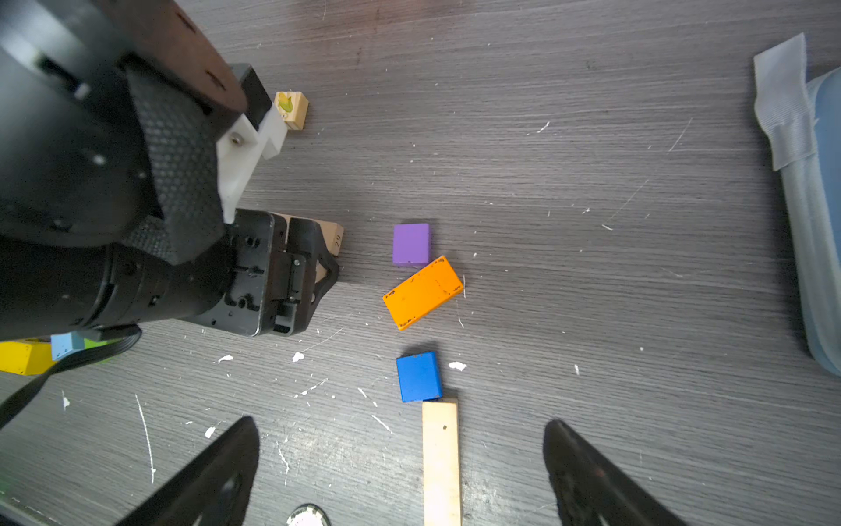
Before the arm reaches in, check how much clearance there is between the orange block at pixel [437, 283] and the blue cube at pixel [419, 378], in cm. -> Approx. 1.9cm
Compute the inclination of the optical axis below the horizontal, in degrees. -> Approx. 75°
